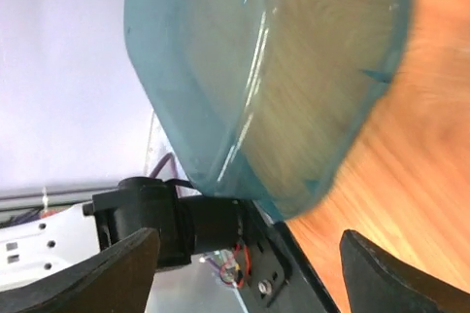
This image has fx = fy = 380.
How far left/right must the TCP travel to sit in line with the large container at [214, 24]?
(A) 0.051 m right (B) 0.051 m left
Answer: (B)
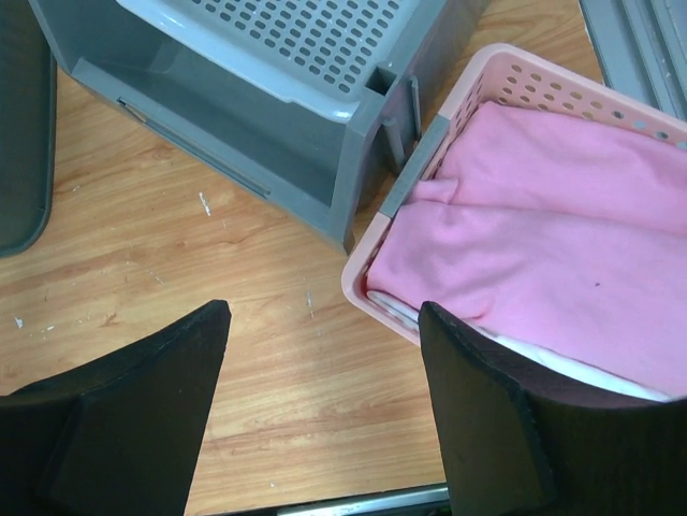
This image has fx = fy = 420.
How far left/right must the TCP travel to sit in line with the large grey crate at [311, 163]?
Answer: 0.020 m left
